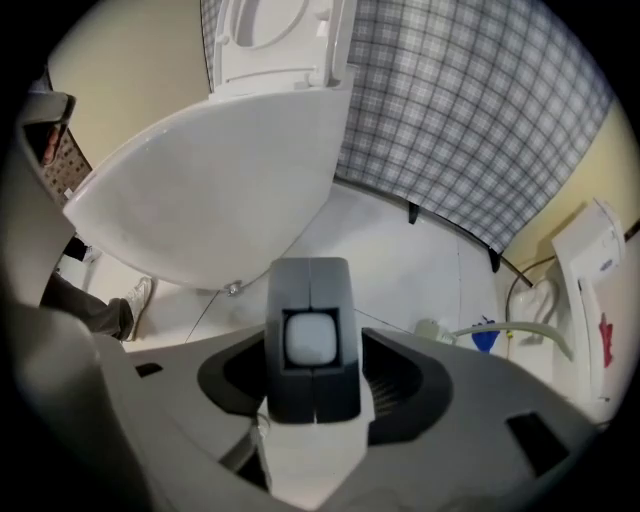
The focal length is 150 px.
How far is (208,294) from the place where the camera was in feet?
1.322

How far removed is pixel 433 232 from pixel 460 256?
175 mm

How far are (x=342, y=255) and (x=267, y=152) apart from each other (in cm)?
39.3

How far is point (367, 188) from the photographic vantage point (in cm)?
72.0

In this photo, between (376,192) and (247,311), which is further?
(376,192)

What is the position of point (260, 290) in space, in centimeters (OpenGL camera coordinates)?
(-18.1, -10.7, -42.8)

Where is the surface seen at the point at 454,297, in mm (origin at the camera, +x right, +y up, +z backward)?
(520, -166, -463)

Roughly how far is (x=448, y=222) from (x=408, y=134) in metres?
0.472

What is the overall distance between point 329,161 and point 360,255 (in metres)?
0.329

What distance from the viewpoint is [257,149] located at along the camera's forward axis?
0.629 ft

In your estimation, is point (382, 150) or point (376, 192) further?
point (376, 192)

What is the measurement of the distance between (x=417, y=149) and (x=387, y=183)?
0.195 metres

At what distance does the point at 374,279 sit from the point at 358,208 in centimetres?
33.0

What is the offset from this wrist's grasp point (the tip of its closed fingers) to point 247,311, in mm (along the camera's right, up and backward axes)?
(-204, -110, -288)

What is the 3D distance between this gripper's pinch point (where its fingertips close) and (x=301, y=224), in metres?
0.439

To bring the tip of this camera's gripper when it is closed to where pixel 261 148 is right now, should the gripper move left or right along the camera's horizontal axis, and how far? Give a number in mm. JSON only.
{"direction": "left", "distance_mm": 85}

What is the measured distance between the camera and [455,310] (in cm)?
43.8

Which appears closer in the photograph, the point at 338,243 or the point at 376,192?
the point at 338,243

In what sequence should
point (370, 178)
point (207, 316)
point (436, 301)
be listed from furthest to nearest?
point (370, 178) > point (436, 301) > point (207, 316)

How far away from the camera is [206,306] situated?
0.386 meters

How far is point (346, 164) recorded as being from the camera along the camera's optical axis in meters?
0.627

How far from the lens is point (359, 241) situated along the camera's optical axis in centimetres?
55.9

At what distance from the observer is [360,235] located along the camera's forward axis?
57.2 cm

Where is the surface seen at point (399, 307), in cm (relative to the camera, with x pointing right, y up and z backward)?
(25.5, -17.2, -44.4)

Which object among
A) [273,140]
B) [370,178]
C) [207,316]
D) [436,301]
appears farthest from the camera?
[370,178]

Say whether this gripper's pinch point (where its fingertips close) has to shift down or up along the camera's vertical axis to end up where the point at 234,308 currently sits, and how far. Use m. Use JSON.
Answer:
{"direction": "down", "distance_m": 0.105}

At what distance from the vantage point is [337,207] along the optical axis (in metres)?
0.640
